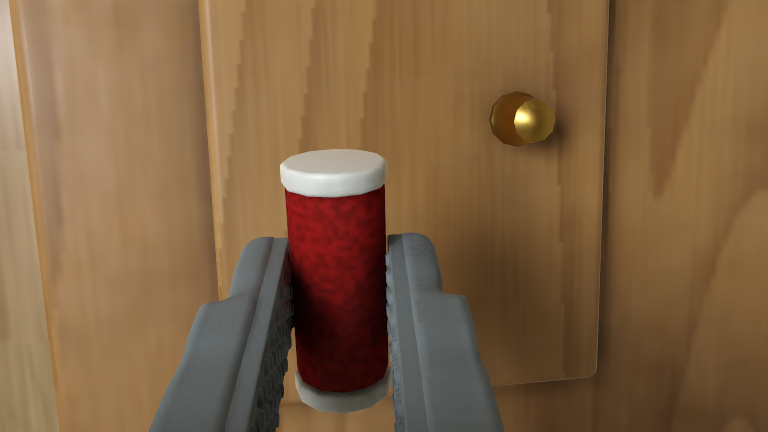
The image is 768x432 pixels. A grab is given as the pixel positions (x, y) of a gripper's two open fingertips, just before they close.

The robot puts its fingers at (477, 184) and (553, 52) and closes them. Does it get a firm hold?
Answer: Yes

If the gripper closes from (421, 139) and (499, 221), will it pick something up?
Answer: No

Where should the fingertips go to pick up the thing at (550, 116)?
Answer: [[509, 173], [524, 63]]

